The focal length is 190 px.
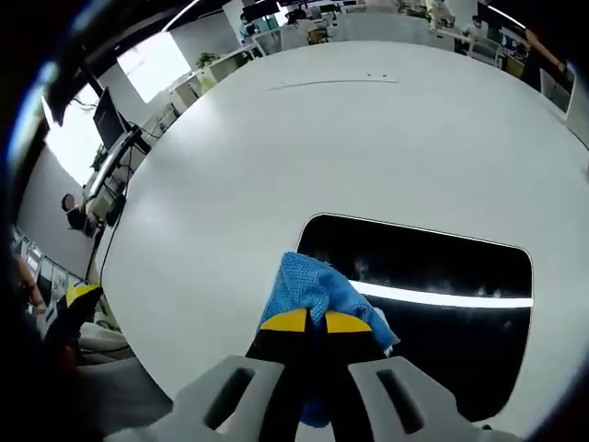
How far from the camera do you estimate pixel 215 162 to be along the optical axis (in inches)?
10.70

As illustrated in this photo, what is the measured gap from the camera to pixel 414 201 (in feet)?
0.51

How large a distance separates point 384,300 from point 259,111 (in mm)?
363

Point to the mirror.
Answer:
(442, 313)

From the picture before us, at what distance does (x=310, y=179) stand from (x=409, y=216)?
0.11 metres

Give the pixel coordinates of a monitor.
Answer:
(103,120)

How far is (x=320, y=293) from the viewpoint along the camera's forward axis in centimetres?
10.7

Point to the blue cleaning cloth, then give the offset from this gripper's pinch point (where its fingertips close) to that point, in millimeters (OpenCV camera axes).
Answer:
(317, 288), offset (-3, -18, -19)

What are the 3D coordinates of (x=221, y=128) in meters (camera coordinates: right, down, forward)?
(-0.168, -0.196, 0.336)

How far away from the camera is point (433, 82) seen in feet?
0.84

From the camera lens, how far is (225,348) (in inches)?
5.41

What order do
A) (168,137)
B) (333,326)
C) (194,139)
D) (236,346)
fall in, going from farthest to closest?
1. (168,137)
2. (194,139)
3. (236,346)
4. (333,326)

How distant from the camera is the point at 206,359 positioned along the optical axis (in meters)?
0.14

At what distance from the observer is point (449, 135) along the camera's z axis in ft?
0.59

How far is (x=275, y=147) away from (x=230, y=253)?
14.9 cm

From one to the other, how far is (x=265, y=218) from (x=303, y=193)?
45 millimetres

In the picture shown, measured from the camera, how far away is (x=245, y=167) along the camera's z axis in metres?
0.24

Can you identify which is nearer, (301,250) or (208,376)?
(208,376)

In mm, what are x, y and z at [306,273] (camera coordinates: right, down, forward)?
(1, 30, 115)

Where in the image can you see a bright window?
[156, 66]

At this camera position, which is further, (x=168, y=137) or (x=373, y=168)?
(x=168, y=137)
